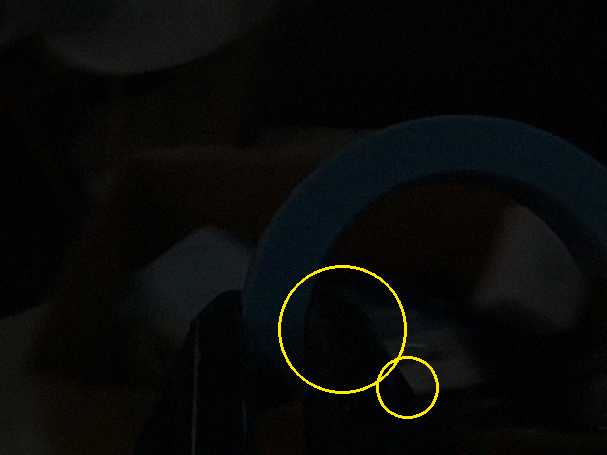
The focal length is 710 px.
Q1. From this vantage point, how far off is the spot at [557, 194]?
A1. around 10.2 cm

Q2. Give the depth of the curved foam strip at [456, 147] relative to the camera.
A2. around 10.1 cm

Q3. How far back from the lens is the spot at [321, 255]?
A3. around 10.0 cm

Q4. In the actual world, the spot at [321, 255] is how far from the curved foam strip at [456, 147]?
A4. around 2.4 cm

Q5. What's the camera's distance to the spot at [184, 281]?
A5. around 62.6 cm

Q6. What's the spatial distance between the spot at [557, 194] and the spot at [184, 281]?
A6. around 54.6 cm

